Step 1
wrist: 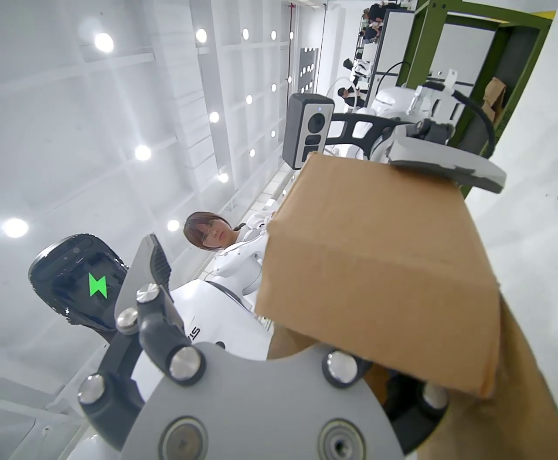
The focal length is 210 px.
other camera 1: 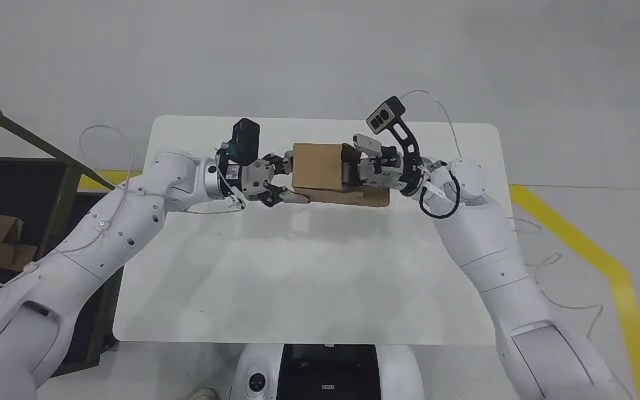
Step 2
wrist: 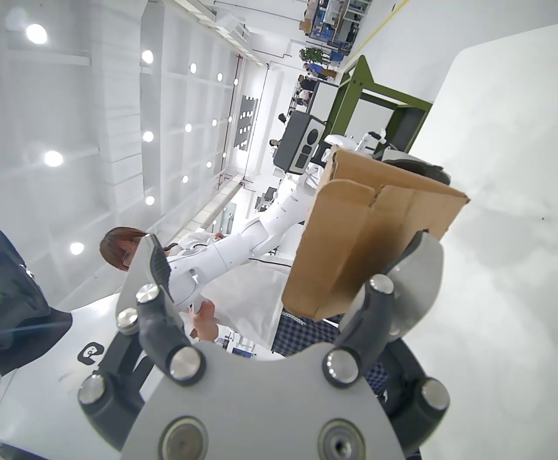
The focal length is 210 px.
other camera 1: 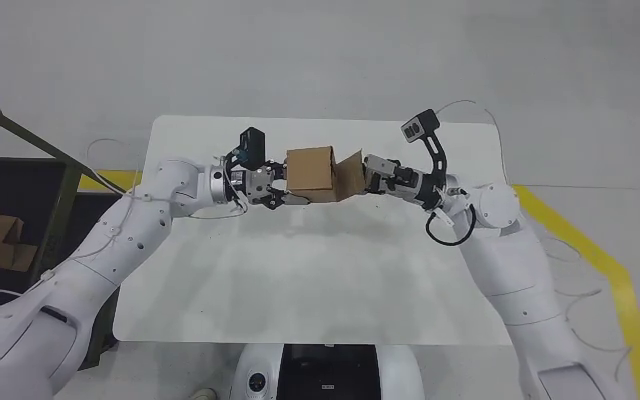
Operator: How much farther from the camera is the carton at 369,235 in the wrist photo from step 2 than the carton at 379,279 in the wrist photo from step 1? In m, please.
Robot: 0.05 m
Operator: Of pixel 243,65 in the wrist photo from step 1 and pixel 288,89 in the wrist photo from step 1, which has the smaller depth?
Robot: Pixel 243,65 in the wrist photo from step 1
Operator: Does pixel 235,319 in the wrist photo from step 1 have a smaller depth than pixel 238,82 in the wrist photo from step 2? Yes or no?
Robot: Yes
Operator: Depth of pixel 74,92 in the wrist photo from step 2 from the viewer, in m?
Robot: ~2.78 m
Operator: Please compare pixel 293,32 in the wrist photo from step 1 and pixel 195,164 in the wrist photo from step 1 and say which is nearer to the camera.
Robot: Pixel 195,164 in the wrist photo from step 1
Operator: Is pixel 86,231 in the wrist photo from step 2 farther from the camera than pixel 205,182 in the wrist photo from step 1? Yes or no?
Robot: No
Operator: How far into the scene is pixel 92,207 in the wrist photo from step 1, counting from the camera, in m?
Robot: ~3.05 m
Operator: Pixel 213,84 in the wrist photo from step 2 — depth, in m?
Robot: ~5.15 m
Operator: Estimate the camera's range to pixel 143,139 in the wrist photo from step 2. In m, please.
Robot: ~4.01 m
